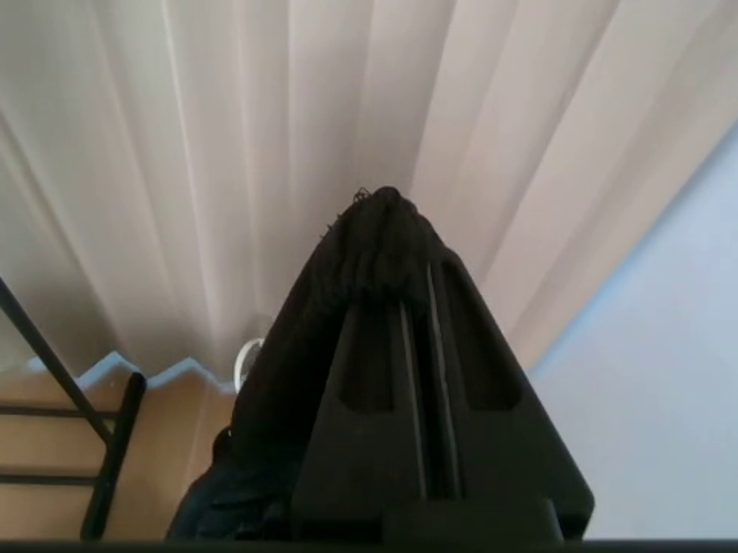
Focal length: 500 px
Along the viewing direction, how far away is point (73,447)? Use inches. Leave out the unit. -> 48.4
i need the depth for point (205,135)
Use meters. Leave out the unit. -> 0.730
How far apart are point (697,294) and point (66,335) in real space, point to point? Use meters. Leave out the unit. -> 1.307
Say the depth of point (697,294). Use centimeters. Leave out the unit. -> 74.7
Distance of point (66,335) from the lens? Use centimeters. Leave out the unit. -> 119.8
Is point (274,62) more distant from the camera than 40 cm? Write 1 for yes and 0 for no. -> 1
